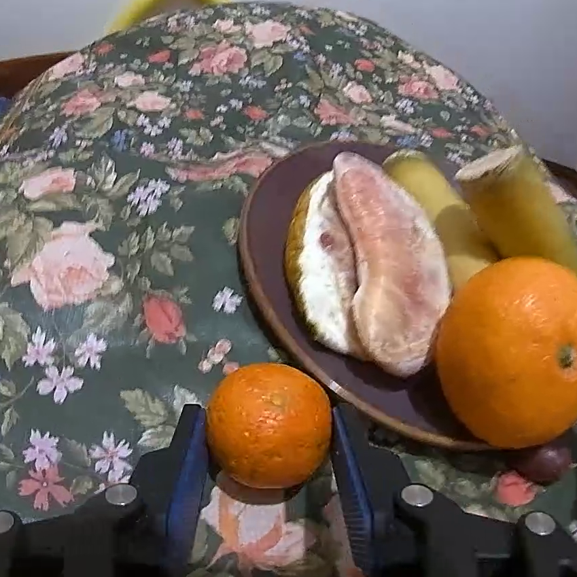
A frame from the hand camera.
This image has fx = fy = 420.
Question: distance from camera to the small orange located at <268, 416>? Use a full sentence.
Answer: From the viewpoint of this photo, the small orange located at <268, 416> is 10.8 centimetres away.

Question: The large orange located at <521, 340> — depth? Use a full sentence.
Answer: The estimated depth of the large orange located at <521, 340> from the camera is 10.9 centimetres.

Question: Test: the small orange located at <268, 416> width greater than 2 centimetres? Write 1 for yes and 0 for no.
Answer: 1

